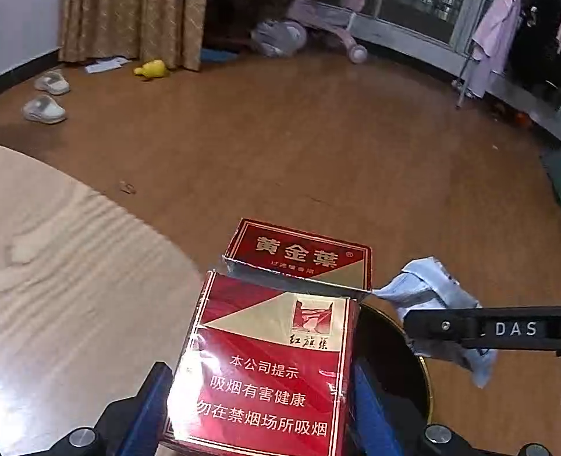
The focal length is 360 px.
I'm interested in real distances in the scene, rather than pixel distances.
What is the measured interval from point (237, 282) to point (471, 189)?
1.462 metres

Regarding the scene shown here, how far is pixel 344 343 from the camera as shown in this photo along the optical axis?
0.365 feet

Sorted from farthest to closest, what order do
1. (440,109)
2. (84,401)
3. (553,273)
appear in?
(440,109) → (553,273) → (84,401)

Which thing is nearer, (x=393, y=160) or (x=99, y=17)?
(x=393, y=160)

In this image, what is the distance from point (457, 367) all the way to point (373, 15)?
2.903 metres

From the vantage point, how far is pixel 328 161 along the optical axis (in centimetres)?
120.5

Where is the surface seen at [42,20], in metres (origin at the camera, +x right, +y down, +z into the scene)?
(-1.267, -1.223, 1.420)

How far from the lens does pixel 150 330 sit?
0.169m

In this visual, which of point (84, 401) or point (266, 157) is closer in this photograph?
point (84, 401)

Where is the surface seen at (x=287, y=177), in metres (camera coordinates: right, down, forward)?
(0.021, -0.155, 1.084)

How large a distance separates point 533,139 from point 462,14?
1200mm

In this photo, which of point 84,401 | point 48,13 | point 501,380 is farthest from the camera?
point 48,13

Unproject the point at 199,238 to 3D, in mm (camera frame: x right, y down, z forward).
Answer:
(-189, 22, 829)

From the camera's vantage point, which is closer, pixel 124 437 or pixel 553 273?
pixel 124 437

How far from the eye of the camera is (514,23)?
1.653m

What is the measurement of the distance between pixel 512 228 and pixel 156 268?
4.608 ft

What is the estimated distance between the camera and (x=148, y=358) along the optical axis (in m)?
0.157

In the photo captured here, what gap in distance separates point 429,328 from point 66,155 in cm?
115.4

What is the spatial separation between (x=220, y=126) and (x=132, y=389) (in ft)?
3.960

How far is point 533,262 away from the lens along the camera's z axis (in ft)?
3.529

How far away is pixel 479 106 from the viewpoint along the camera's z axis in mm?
2492

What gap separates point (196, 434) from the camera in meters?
0.088

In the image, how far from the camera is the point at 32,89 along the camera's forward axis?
4.519 ft
